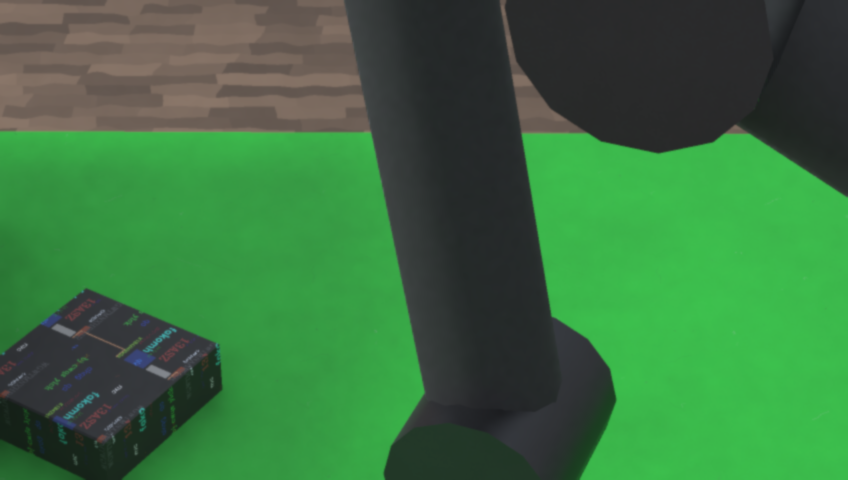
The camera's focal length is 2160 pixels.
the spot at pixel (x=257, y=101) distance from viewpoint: 252 cm.
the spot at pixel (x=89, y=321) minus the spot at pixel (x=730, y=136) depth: -18 cm.
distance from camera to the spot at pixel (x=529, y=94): 253 cm.
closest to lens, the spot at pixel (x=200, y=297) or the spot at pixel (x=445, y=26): The spot at pixel (x=445, y=26).
